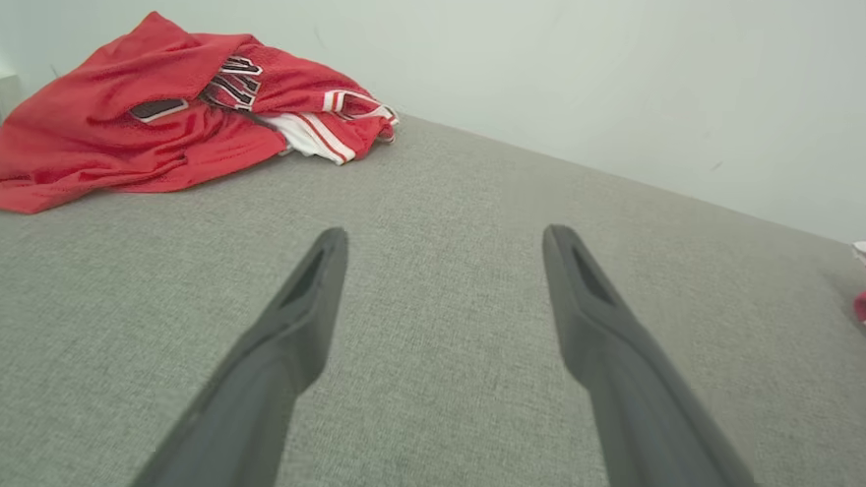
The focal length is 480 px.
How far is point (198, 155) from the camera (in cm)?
32.7
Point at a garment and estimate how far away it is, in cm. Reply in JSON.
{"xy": [183, 105], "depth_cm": 34.1}
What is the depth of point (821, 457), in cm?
23.1
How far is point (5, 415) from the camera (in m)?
0.187
